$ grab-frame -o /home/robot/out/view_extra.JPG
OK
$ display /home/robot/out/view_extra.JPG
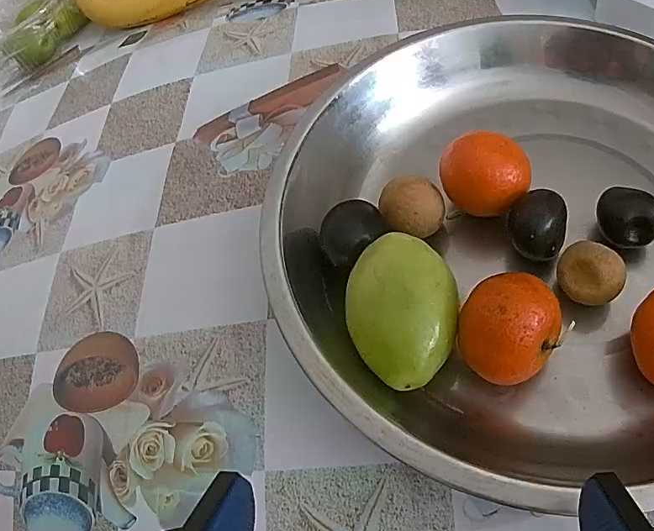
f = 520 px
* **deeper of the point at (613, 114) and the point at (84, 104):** The point at (84, 104)
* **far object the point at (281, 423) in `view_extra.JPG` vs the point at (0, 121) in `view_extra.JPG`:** The point at (0, 121) in `view_extra.JPG`
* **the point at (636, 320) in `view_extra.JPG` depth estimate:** 14.9 cm
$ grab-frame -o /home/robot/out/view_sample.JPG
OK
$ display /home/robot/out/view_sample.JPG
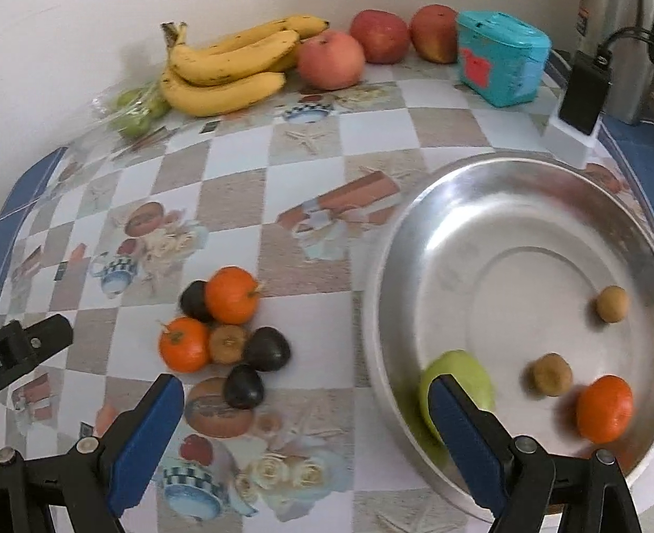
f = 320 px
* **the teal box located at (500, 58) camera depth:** 21.9 cm
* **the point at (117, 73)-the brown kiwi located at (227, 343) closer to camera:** The brown kiwi located at (227, 343)
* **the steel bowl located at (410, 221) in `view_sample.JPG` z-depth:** 18.9 cm
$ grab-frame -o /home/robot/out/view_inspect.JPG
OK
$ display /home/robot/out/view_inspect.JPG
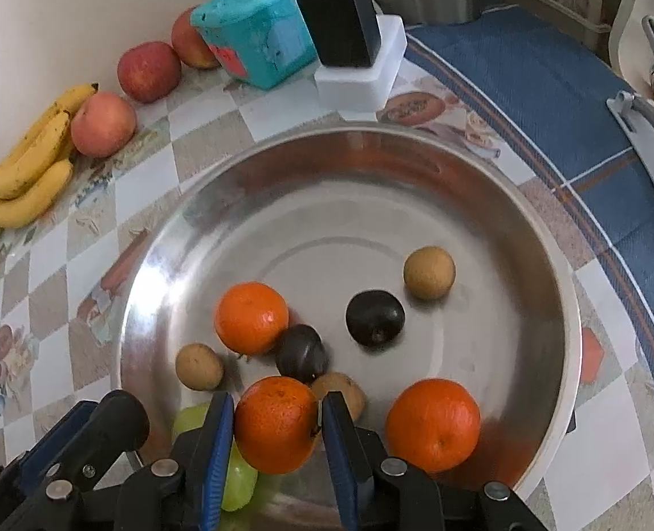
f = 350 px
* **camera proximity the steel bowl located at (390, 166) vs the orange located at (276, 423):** The orange
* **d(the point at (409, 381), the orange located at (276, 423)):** 7.4 cm
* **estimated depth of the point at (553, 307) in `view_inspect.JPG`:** 12.9 cm
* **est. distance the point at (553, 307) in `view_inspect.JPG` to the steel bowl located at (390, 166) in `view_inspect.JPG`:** 11.3 cm
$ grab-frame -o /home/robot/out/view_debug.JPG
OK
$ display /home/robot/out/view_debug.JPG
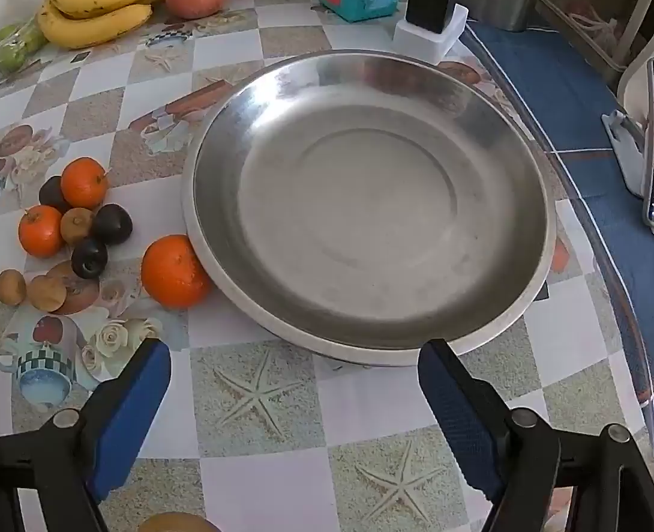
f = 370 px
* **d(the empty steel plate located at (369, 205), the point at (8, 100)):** 42.2 cm
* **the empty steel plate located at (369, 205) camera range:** 23.3 cm
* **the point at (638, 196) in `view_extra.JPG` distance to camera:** 17.2 cm
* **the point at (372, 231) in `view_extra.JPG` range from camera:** 19.0 cm
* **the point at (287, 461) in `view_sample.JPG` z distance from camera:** 16.0 cm
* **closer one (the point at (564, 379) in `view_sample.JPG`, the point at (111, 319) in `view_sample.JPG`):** The point at (564, 379) in `view_sample.JPG`
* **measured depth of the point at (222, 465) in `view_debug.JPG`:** 16.4 cm
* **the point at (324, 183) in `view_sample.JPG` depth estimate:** 25.1 cm
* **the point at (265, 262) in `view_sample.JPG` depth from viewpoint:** 22.7 cm
